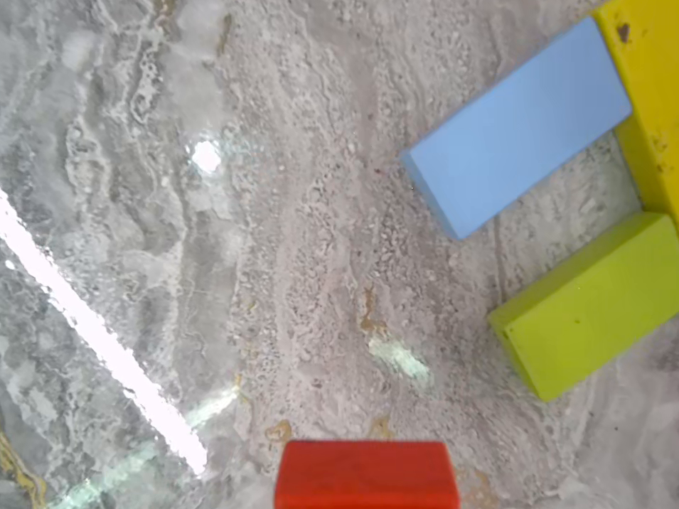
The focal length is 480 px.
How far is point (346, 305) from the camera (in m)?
0.153
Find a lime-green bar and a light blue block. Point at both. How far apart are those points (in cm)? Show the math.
Lime-green bar: at (625, 284), depth ≈ 14.9 cm
Light blue block: at (516, 133), depth ≈ 13.3 cm
Difference in the image plane ≈ 5.5 cm
Depth difference = 14.9 - 13.3 = 1.6 cm
Total distance = √(difference in the image plane² + depth difference²) = √(5.5² + 1.6²) = 5.7 cm
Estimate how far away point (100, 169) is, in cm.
13.4
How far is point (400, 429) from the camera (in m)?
0.166
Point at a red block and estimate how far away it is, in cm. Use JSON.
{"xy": [365, 497], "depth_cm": 7.6}
